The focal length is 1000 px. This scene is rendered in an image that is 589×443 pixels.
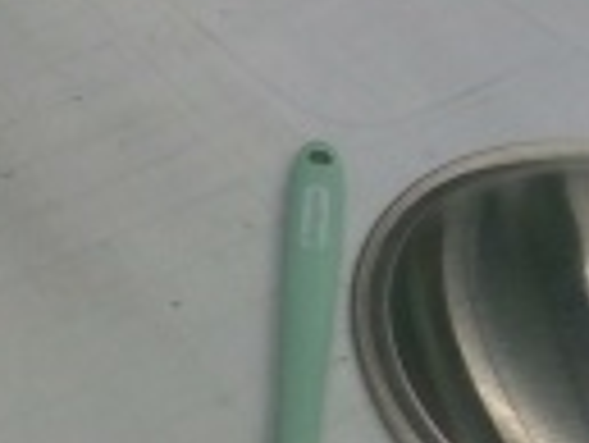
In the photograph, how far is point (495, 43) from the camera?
36.6 cm

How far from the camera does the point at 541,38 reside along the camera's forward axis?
0.370m

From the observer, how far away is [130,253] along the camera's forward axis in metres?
0.280

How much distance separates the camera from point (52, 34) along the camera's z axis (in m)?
0.343

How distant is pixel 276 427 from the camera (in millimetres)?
248

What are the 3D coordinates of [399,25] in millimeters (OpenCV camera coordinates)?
(34, -69, 367)

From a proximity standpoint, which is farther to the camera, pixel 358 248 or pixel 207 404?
pixel 358 248

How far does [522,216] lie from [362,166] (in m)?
0.046

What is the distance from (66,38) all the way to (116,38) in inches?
0.70

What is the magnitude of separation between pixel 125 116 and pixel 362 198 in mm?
78

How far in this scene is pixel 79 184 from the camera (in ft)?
0.969

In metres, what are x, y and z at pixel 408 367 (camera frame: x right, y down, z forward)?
(0.026, 0.036, 0.263)

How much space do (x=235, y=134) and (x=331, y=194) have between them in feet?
0.129

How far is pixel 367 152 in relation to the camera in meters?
0.320

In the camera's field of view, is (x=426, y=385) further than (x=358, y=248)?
No

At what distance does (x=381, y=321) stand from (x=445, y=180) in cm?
5.9

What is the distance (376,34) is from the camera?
36.2 centimetres

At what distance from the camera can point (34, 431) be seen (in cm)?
23.7

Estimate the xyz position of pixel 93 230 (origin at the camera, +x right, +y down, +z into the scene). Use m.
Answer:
(-0.058, 0.003, 0.284)
